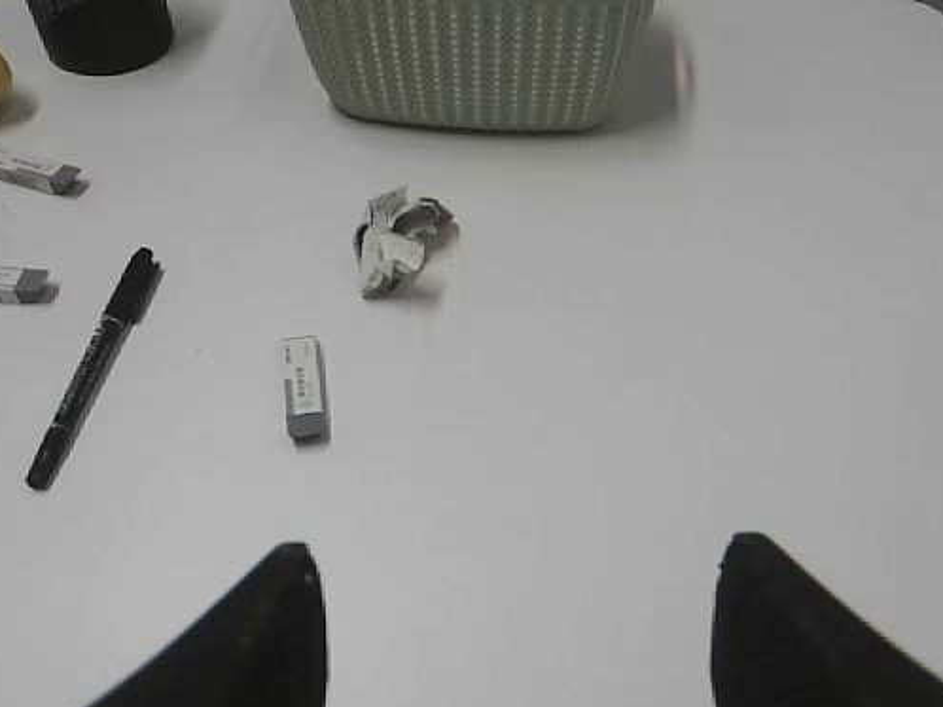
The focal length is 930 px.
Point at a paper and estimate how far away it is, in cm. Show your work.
Pixel: (391, 237)
Edges: (362, 289), (417, 199)
Size in pixels = √((417 − 362)² + (289 − 199)²) = 105 px
Real size ≈ 5.2 cm
Distance from the camera = focal length × real size ÷ size in pixels = 930 × 5.2 ÷ 105 = 46.1 cm
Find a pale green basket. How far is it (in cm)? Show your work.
Pixel: (462, 65)
Edges: (313, 65), (627, 65)
Size in pixels = 627 − 313 = 314 px
Real size ≈ 17.2 cm
Distance from the camera = focal length × real size ÷ size in pixels = 930 × 17.2 ÷ 314 = 50.9 cm
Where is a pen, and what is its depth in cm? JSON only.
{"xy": [129, 294], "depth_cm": 44.2}
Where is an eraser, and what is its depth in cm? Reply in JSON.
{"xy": [21, 169], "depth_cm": 49.0}
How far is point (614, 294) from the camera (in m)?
0.47
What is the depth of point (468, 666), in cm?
34.8
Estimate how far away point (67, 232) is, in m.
0.48
